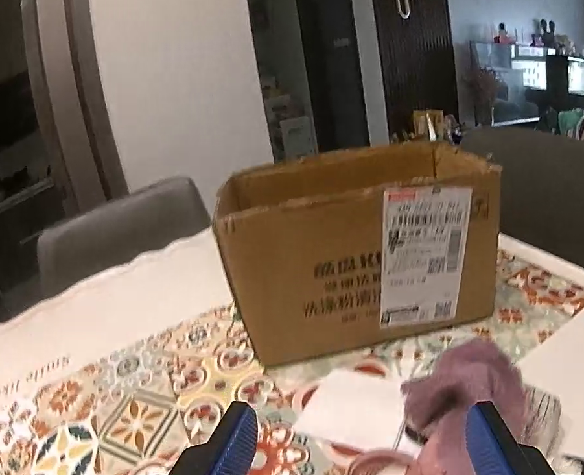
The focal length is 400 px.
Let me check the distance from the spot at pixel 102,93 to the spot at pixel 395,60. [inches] roughly 76.0 in
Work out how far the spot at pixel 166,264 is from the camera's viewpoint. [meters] roughly 0.641 m
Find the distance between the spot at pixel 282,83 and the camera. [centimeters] roughly 390.7 cm
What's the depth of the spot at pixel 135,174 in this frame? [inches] roughly 55.2 in
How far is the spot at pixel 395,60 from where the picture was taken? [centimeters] roughly 247.1 cm
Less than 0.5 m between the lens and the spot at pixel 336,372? yes
